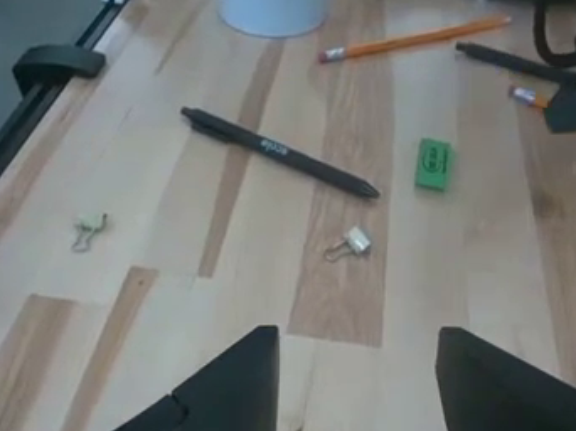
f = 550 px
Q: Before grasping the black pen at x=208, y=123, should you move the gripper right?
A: No.
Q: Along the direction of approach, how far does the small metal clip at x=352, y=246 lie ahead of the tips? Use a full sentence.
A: Only counting the approach direction, the small metal clip at x=352, y=246 is forward of the fingertip plane by 19.0 cm.
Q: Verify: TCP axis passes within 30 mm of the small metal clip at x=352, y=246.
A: No.
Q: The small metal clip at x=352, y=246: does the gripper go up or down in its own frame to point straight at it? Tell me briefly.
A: Move the gripper down.
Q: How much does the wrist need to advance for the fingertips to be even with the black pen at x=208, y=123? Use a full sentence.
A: The approach-axis offset between the TCP and the black pen at x=208, y=123 is 26.7 cm.
